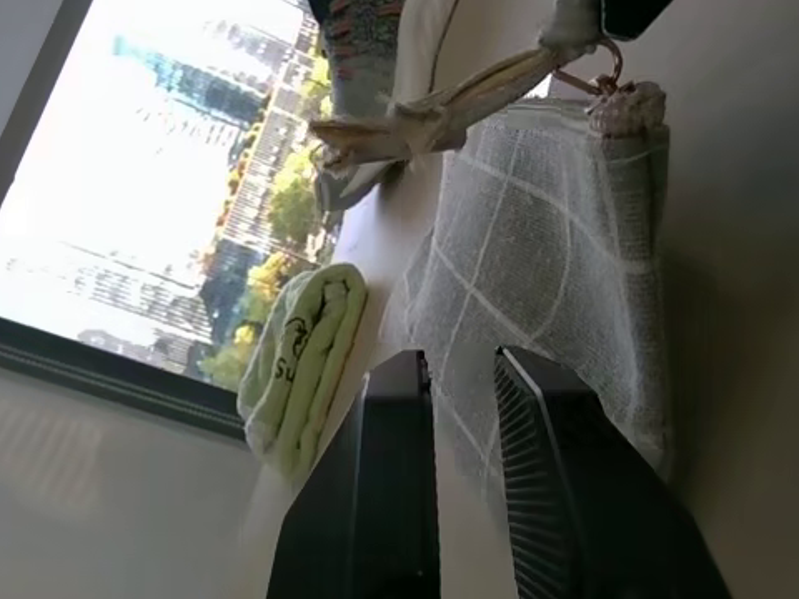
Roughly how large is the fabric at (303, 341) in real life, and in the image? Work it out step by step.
Physical size ~ 13.5 cm
Endpoints: (265, 461), (327, 267)
Size in pixels = sqrt((327 - 265)**2 + (461 - 267)**2) = 204 px
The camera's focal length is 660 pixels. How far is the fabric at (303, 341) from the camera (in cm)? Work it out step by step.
Depth = focal length * physical size / size in pixels = 660 * 13.5 / 204 = 43.7 cm
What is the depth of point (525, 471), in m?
0.08
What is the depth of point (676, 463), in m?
0.13
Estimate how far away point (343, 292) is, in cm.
44.9
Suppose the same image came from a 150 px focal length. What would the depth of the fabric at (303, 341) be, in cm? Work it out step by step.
Depth = focal length * physical size / size in pixels = 150 * 13.5 / 204 = 9.9 cm
